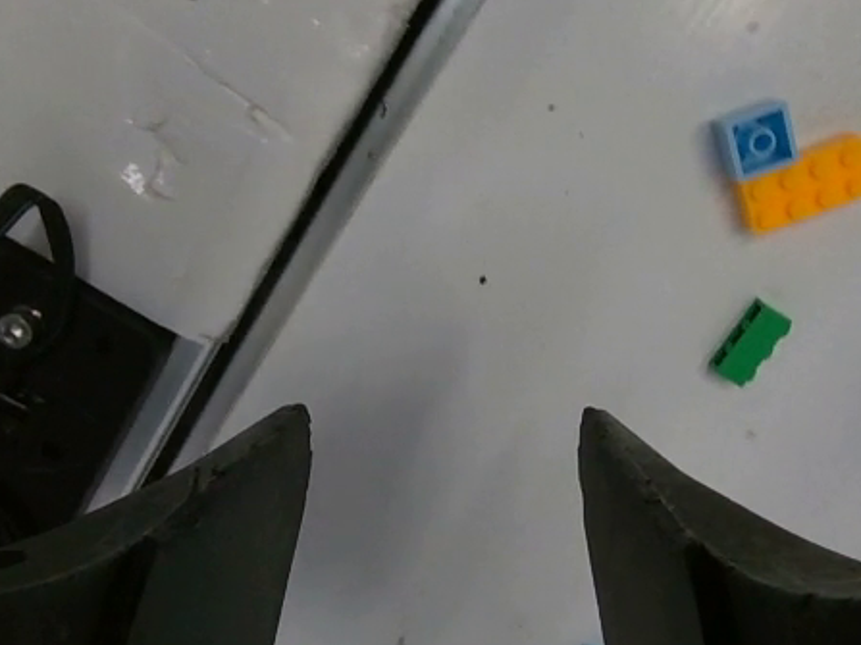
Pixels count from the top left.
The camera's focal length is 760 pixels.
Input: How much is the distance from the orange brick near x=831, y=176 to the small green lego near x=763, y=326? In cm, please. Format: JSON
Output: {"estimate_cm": 4.4}
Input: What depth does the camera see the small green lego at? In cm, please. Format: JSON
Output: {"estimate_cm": 21.2}
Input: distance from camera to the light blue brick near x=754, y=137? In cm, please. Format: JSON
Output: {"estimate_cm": 19.0}
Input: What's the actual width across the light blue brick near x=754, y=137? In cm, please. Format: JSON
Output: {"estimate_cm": 1.8}
